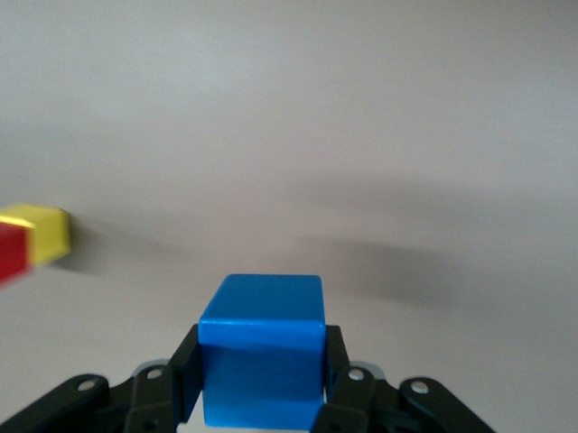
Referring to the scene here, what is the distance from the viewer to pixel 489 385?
40.2 cm

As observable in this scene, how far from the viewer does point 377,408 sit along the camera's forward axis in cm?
10.5

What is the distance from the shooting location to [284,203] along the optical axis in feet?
1.194

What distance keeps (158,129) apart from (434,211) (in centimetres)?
29.3

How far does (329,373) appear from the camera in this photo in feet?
0.404

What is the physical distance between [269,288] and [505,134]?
0.965 ft

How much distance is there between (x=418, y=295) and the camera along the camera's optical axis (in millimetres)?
380

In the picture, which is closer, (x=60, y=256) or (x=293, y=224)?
(x=293, y=224)

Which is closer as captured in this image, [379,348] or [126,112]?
[126,112]

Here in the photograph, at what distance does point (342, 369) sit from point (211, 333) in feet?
0.162

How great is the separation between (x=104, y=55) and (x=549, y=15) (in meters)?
0.409

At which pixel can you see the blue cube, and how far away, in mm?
[262, 360], 131 mm

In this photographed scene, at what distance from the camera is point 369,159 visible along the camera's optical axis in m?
0.345

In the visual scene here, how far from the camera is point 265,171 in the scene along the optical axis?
35.7 centimetres

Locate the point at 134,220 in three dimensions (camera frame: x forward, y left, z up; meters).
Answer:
(0.382, 0.172, -0.003)

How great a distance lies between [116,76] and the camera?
342mm

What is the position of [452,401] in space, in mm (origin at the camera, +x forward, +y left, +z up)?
(100, -47, -53)

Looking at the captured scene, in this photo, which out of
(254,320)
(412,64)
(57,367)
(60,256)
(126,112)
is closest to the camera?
(254,320)
